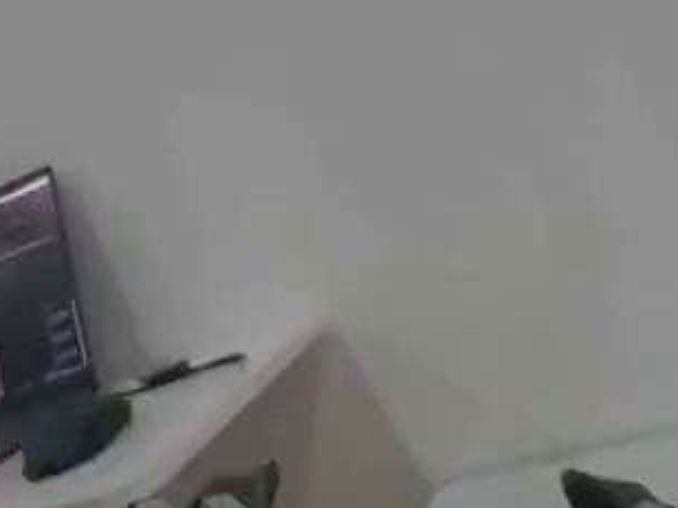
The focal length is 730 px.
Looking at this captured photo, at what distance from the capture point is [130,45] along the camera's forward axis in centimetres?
78.0

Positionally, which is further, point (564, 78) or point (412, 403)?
point (412, 403)

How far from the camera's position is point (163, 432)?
525mm

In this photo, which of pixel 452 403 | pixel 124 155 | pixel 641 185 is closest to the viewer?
pixel 641 185

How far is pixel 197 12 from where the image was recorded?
0.75 m

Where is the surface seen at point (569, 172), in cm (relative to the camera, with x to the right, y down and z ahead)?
(20.8, -7.3, 64.8)

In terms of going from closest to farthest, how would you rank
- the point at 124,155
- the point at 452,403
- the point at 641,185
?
the point at 641,185
the point at 452,403
the point at 124,155

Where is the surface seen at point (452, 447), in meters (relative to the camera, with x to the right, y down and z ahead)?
(0.118, 0.201, 0.735)

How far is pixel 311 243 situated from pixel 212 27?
234mm

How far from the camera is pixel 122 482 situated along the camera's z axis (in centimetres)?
44.2

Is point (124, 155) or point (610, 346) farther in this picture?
point (124, 155)

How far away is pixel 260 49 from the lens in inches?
28.73

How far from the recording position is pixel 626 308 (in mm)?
650

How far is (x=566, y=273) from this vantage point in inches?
26.13

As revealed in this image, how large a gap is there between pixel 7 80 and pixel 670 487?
0.79m

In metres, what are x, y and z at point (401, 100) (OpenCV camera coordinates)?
(0.060, -0.144, 0.690)

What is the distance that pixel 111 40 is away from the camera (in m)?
0.79

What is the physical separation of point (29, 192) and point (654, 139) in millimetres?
652

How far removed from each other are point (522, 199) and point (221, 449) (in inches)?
17.38

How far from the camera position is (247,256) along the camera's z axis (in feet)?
2.54

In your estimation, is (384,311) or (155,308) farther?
(155,308)

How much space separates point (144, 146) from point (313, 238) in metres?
0.21

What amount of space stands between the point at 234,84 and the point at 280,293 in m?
0.22
